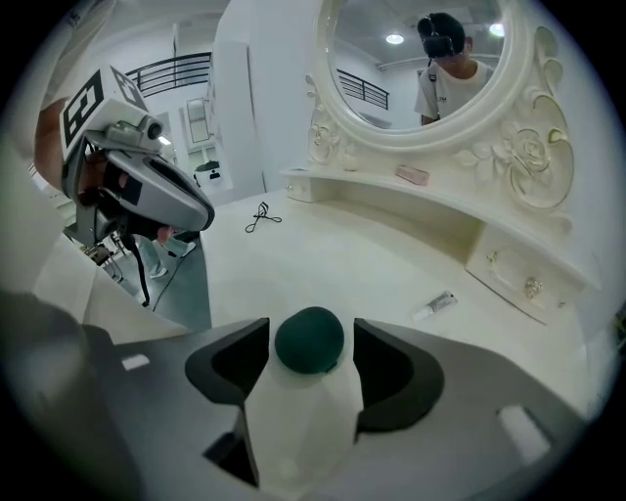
**Question:** Which is the more faraway one, the dark green cap located at <310, 340> or the surface at <387, 124>? Use a full sentence.
**Answer:** Between the dark green cap located at <310, 340> and the surface at <387, 124>, the one lying at greater depth is the surface at <387, 124>.

**Question:** Relative to the surface at <223, 310>, how far back does the surface at <230, 290> sit? Use a full sentence.
**Answer:** The depth of the surface at <230, 290> exceeds that of the surface at <223, 310> by 1.0 inches.

**Question:** Tell me the distance between the surface at <261, 334> and the dark green cap located at <310, 340>. Use a full sentence.
**Answer:** The actual distance between the surface at <261, 334> and the dark green cap located at <310, 340> is close to 1.6 inches.

**Question:** Tell me which of the surface at <335, 233> and the surface at <261, 334> is more distant from the lens. Use a full sentence.
**Answer:** Looking at the surface at <335, 233> and the surface at <261, 334>, the one further back is the surface at <335, 233>.

**Question:** distance camera the surface at <370, 152>
Use a full sentence.
**Answer:** The surface at <370, 152> appears at a camera distance of 12.3 inches.

**Question:** distance camera the surface at <386, 305>
Use a full sentence.
**Answer:** Looking through the camera, the surface at <386, 305> is about 5.3 inches away.

**Question:** Quick check: how far is the surface at <335, 233> from the surface at <386, 305>? Use a full sentence.
**Answer:** A straight line from the surface at <335, 233> to the surface at <386, 305> would be 6.3 inches long.

